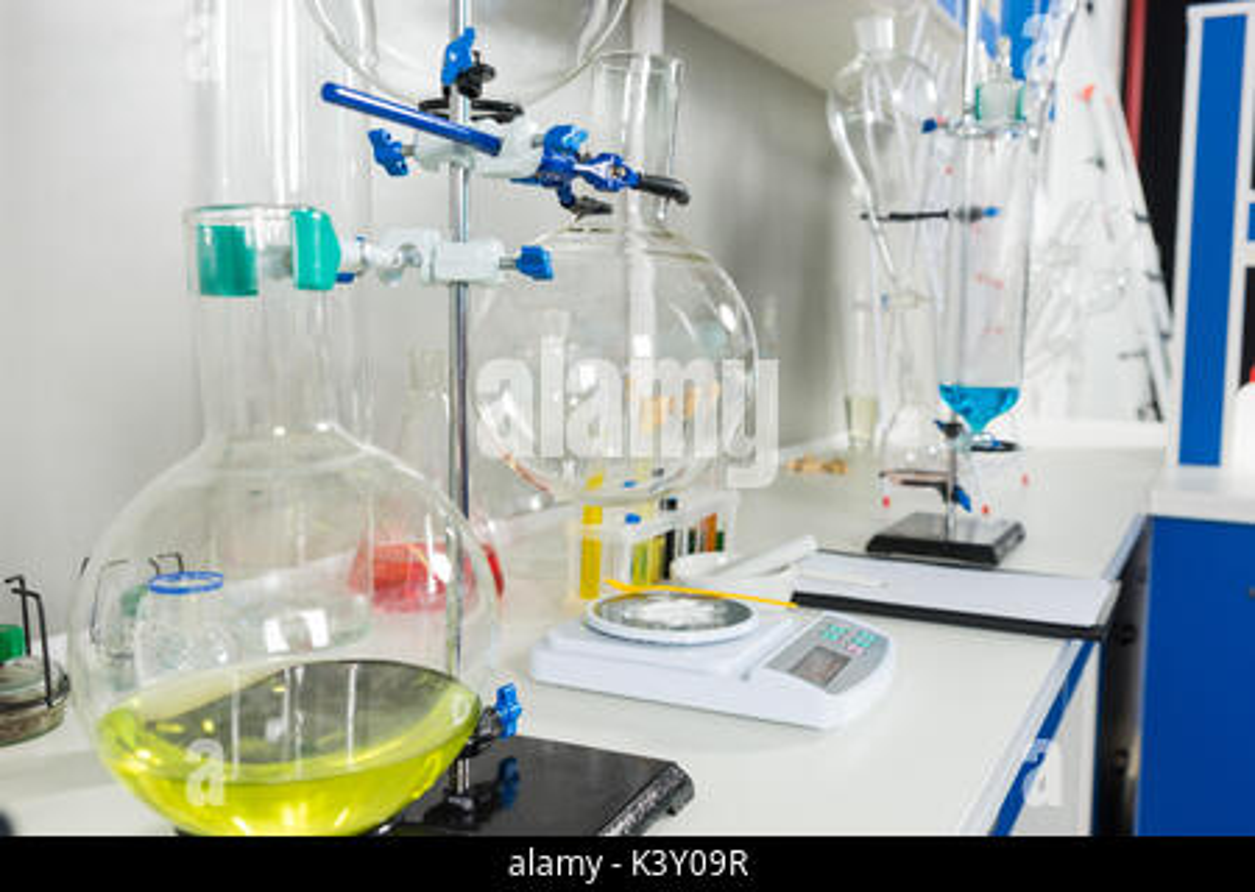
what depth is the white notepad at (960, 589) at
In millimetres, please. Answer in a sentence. The white notepad at (960, 589) sits 1275 mm from the camera.
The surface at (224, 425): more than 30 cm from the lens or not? Yes.
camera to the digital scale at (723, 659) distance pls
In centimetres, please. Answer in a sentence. Looking through the camera, the digital scale at (723, 659) is about 103.8 cm away.
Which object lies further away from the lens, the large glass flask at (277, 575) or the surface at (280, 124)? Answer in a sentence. Checking the large glass flask at (277, 575) against the surface at (280, 124), the farther from the camera turns out to be the surface at (280, 124).
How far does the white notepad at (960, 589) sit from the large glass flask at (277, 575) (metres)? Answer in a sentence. distance from the large glass flask at (277, 575) to the white notepad at (960, 589) is roughly 0.633 m
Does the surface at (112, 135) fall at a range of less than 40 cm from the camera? No.
